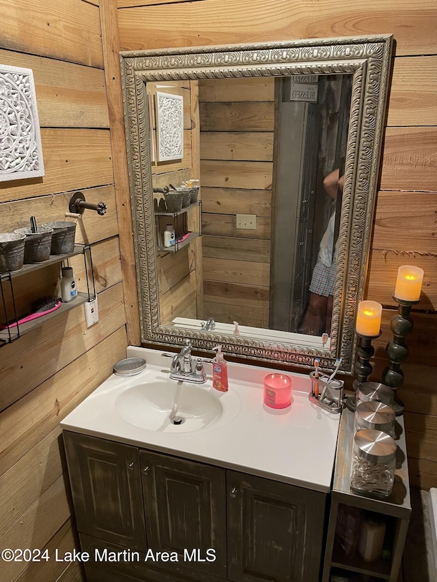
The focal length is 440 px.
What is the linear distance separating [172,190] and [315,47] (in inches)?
24.8

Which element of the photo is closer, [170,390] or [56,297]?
[56,297]

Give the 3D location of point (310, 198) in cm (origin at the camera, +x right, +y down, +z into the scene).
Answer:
(29, -29, 142)

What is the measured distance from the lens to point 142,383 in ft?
5.42

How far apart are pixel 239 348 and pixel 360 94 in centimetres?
92

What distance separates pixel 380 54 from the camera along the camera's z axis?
1225mm

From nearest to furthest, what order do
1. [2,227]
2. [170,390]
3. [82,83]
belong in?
1. [2,227]
2. [82,83]
3. [170,390]

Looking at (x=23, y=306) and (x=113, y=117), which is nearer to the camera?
(x=23, y=306)

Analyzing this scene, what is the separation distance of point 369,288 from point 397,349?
0.21m

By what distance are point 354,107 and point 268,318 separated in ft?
2.41

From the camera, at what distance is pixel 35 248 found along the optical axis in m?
1.11

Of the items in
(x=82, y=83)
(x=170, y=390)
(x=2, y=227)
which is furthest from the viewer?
(x=170, y=390)

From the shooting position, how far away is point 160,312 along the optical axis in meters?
1.73

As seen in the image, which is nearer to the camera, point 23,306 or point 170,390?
point 23,306

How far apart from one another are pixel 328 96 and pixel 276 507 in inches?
47.3

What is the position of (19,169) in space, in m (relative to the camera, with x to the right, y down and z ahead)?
(-0.51, -0.31, 1.14)

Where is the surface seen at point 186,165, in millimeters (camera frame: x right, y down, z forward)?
(-109, -431, 1524)

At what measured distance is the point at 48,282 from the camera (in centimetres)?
130

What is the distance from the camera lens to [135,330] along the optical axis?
1776 millimetres

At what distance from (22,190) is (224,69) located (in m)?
0.71

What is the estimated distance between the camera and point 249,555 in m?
1.36

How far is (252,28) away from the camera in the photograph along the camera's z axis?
1.32 m

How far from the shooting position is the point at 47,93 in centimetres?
123
